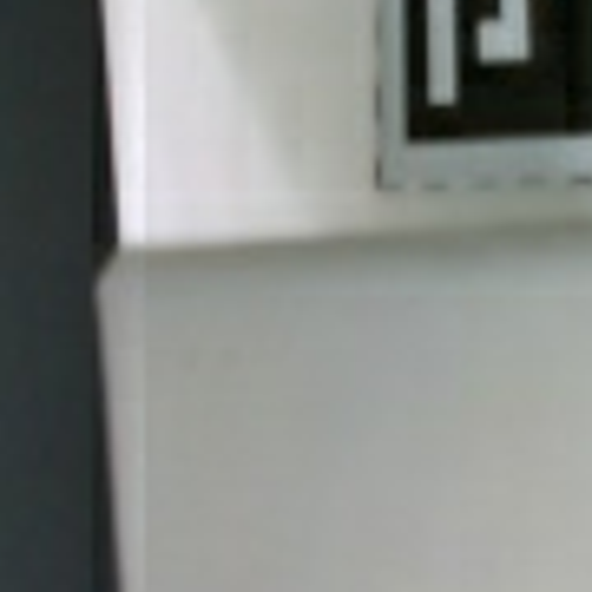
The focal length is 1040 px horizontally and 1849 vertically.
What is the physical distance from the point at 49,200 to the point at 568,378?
7.6 centimetres

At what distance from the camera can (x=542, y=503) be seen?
80 mm

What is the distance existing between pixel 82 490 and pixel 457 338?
73mm

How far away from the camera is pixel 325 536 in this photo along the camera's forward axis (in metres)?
0.083

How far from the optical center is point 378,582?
8.3 cm

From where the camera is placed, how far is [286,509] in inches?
3.26

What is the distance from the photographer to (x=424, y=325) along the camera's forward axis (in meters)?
0.080

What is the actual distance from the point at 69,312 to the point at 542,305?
7.4 cm

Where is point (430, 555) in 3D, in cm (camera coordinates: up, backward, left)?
(-1.2, -8.2, -1.1)

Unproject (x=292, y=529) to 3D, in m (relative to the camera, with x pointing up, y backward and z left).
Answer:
(-0.010, -0.083, 0.000)

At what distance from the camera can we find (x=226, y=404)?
0.270 feet

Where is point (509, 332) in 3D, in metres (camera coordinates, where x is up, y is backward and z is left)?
(-0.002, -0.079, -0.016)

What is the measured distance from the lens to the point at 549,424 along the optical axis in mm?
80

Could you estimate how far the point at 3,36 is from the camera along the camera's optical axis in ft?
0.431

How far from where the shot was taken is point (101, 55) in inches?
5.11
